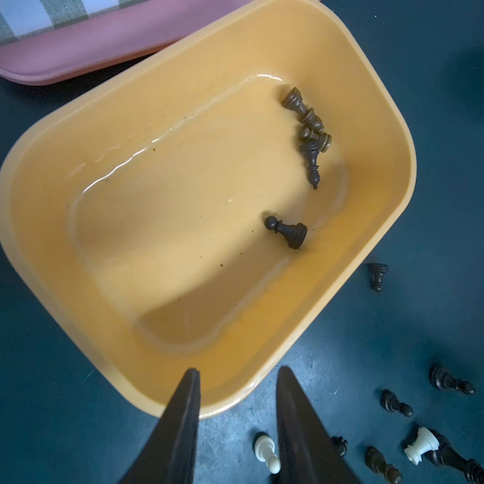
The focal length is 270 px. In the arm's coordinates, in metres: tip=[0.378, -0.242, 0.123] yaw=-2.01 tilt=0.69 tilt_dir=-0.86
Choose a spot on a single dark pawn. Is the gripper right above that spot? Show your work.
Single dark pawn: pixel (287, 232)
Spot straight below the gripper: (190, 334)
Offset right in the image ≈ 0.076 m
Offset up in the image ≈ 0.072 m
Image right, in the arm's axes = (cos(yaw), sin(yaw)) = (cos(-2.01), sin(-2.01)) = (-0.425, -0.905)
Image up, in the arm's axes = (-sin(yaw), cos(yaw)) = (0.905, -0.425)
Move = offset right × image right + offset up × image up = 0.076 × (-0.425, -0.905) + 0.072 × (0.905, -0.425) = (0.033, -0.099) m
Target = tip + move = (0.378, -0.242) + (0.033, -0.099) = (0.411, -0.341) m
Distance to move = √(0.033² + (-0.099)²) = 0.104 m
Lined up (within 0.02 m)? 0.104 ≥ 0.02, so no
